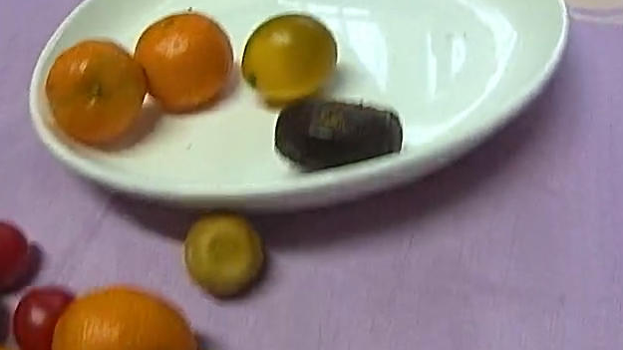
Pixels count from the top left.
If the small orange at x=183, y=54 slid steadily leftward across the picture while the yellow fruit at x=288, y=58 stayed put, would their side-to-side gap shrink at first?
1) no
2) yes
1)
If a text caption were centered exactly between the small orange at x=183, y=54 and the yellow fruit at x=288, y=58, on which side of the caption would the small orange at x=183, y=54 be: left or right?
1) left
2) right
1)
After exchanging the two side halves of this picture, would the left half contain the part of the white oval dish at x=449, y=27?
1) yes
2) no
1)
